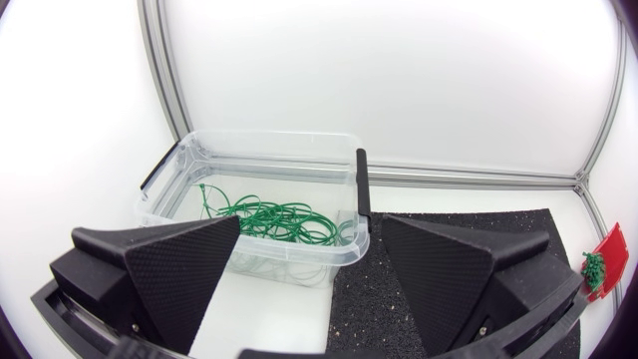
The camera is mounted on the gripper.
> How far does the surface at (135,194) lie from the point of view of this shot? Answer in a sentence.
It's 0.351 m away.
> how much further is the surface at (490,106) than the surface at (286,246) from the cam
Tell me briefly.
0.171 m more distance.
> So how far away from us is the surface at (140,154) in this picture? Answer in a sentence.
I'd estimate 0.362 m.
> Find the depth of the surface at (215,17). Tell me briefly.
Maybe 0.335 m.
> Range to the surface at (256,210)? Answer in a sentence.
It's roughly 0.417 m from the lens.
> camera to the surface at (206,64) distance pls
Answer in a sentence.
It's 0.400 m away.
